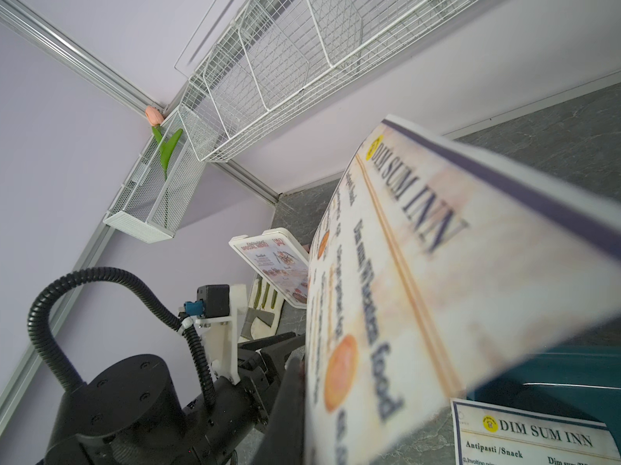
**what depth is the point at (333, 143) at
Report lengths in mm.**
roughly 624 millimetres

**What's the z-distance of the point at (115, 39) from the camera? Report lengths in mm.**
roughly 521 millimetres

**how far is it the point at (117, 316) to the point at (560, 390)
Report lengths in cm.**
roughly 73.5 centimetres

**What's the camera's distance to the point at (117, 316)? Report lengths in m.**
roughly 0.556 metres

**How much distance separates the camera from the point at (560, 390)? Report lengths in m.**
roughly 0.289 metres

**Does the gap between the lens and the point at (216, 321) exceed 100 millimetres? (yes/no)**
yes

